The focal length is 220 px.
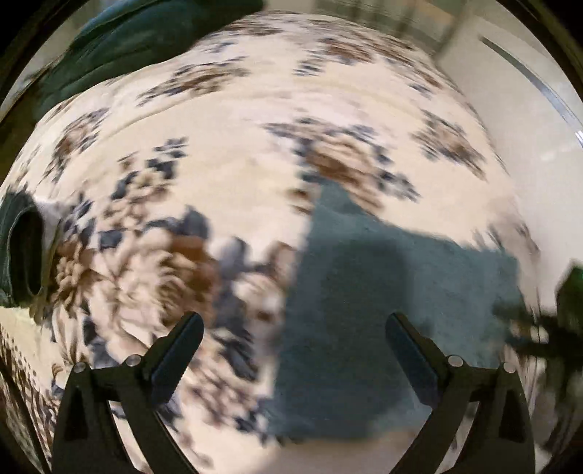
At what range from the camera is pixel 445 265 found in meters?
0.24

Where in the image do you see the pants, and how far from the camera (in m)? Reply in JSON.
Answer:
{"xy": [364, 291], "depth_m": 0.222}

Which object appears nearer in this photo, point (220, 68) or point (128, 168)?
point (128, 168)

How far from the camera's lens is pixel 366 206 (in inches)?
10.97

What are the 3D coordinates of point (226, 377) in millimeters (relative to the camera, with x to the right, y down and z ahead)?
(-62, 123, 182)

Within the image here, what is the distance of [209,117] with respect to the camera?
1.037ft

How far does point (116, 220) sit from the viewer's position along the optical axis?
0.23m

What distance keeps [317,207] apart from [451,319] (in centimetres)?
22.0

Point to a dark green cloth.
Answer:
[22, 251]

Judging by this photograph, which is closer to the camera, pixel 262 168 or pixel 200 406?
pixel 200 406

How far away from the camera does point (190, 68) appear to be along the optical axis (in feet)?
1.23

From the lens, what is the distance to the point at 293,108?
34.4cm

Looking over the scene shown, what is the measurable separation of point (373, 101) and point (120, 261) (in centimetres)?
51.7

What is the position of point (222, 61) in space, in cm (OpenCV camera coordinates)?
(-16.8, -45.5, 38.7)

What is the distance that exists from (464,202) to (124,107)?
2.356ft

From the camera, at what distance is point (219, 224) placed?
0.788ft

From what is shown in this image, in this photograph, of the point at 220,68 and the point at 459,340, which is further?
the point at 220,68

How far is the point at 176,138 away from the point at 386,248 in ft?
1.13

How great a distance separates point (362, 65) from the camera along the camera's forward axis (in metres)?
0.43

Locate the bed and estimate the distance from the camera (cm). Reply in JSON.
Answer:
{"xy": [233, 175], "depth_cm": 27.4}
